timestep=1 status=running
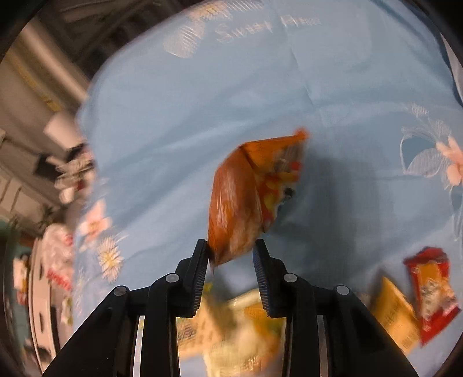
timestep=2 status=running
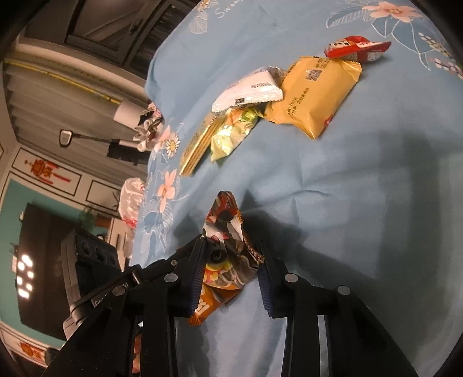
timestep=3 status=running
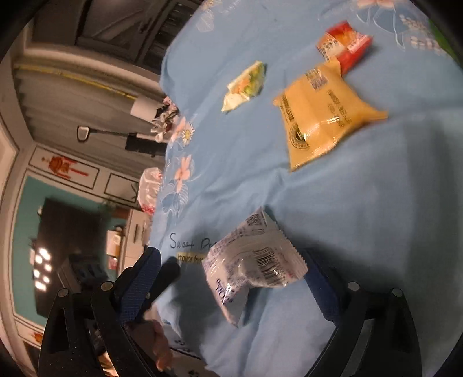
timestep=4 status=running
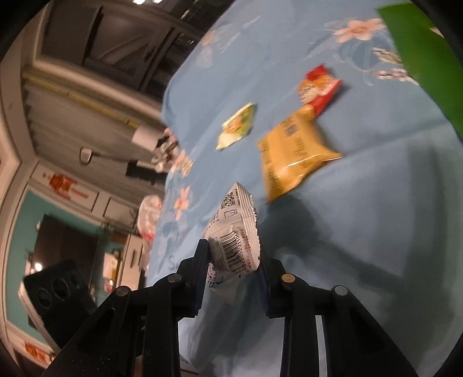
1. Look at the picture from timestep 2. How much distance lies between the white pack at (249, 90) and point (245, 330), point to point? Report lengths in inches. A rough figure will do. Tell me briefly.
roughly 8 in
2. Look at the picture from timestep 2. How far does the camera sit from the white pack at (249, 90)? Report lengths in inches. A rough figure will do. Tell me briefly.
Depth: 6 in.
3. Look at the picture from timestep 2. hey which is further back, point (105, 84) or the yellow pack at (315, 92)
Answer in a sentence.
My answer is point (105, 84).
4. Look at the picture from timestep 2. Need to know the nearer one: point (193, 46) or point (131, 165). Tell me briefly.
point (193, 46)
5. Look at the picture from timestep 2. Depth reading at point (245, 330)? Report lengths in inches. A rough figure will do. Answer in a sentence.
Point (245, 330) sits about 4 in away.
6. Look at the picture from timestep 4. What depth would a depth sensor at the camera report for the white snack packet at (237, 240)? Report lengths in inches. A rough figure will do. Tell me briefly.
Around 5 in.
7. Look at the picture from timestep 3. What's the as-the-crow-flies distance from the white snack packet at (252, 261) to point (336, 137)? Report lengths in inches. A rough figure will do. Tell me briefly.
Roughly 4 in.
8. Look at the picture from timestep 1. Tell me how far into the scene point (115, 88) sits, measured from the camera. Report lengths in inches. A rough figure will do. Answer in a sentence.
That's 11 in.
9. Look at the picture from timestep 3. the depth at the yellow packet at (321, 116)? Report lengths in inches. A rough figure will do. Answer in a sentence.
That's 4 in.
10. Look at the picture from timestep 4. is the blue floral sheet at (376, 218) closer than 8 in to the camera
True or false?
true
